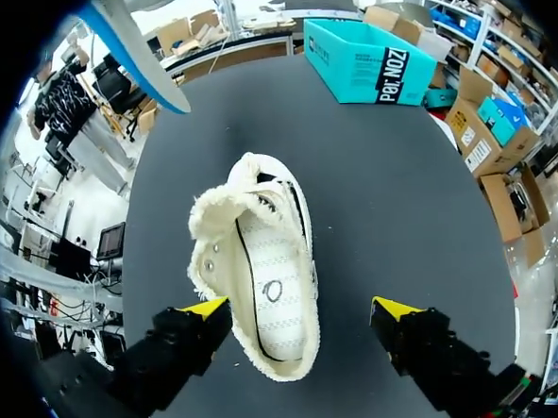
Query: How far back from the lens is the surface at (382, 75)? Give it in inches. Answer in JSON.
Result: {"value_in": 11.2}
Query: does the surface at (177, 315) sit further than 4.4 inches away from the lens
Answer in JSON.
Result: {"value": false}
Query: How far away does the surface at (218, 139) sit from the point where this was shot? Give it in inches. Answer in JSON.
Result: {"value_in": 13.8}
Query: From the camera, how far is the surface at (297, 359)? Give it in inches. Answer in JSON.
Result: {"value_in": 6.6}
